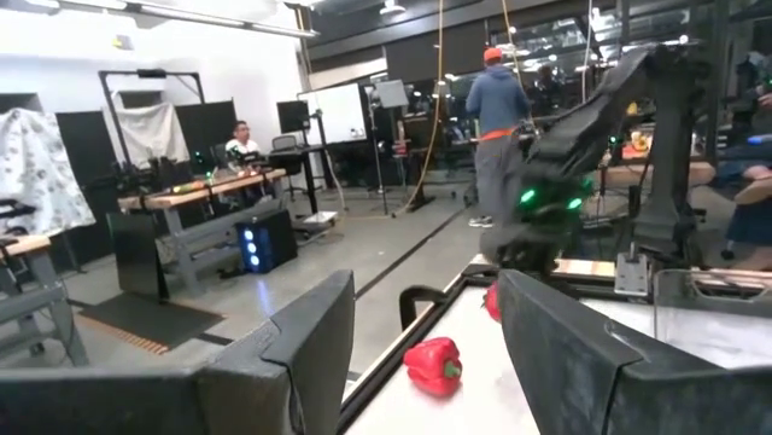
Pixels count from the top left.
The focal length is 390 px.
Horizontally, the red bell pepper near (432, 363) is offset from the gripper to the right.
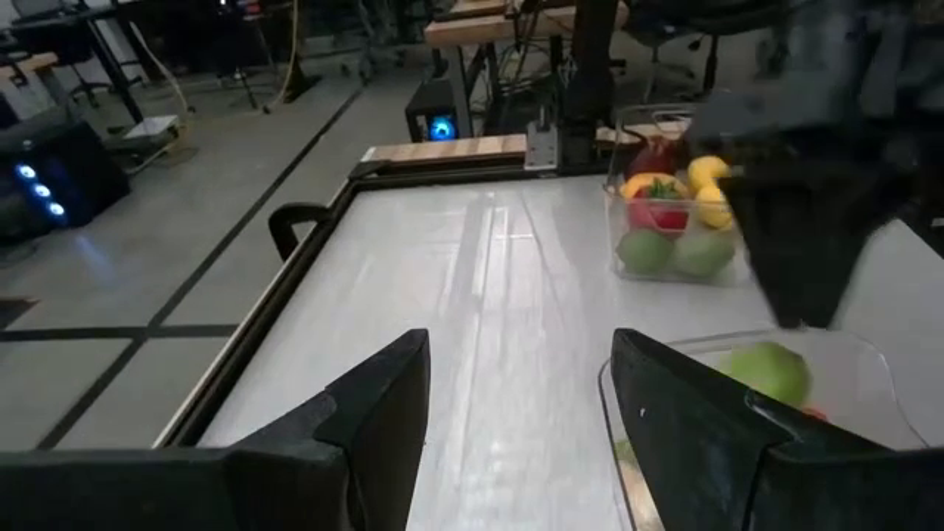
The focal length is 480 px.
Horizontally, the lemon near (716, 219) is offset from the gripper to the right.
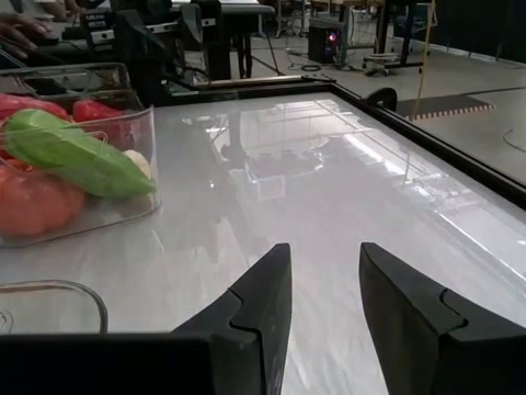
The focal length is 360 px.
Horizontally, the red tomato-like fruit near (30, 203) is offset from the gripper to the left.
